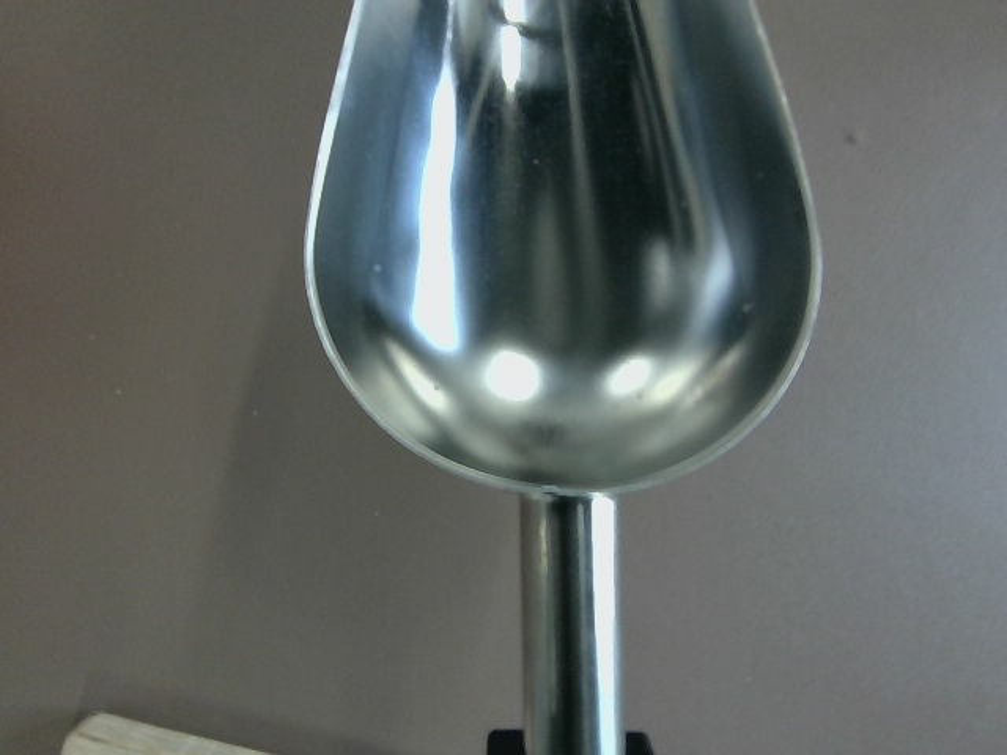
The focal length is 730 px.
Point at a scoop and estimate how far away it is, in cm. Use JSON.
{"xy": [564, 263], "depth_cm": 14.1}
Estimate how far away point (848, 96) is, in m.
0.26
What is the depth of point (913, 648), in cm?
26.0
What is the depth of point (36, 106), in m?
0.25
